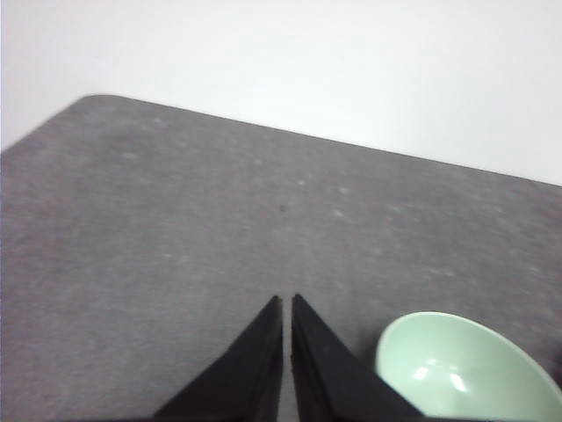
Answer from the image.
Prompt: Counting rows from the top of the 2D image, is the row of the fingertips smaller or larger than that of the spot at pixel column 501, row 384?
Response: smaller

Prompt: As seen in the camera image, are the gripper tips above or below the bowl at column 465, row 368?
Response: above

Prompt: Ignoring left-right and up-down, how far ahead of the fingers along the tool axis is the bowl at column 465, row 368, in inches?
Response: 6.0 inches

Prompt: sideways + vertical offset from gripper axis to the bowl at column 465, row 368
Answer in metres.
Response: 0.142 metres right, then 0.160 metres down

